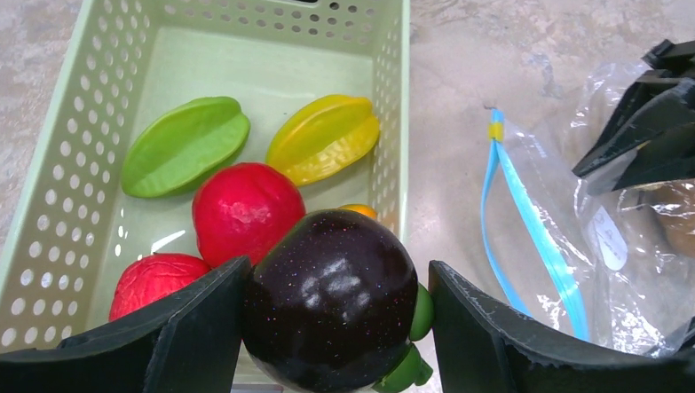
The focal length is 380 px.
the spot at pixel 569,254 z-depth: 32.9 cm
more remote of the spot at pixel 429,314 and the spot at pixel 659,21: the spot at pixel 659,21
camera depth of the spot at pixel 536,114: 37.4 cm
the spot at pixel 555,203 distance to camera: 33.3 cm
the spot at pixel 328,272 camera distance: 11.7 cm
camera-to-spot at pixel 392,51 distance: 29.1 cm
